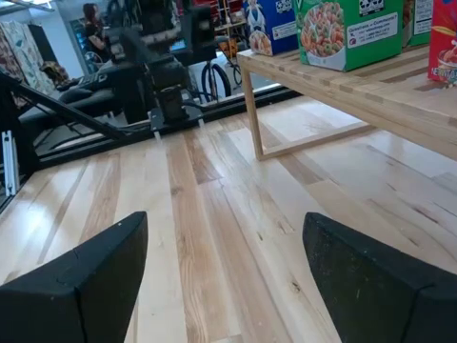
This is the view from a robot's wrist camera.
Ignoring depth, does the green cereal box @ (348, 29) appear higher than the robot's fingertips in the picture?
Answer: Yes.
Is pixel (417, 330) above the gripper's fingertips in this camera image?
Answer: No.
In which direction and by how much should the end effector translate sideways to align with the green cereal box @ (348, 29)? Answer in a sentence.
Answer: It's 0.089 m to the right.
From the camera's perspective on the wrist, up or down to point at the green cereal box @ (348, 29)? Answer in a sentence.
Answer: The gripper should go up.
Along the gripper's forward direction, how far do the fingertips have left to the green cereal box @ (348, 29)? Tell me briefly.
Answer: 0.128 m from the fingertips.
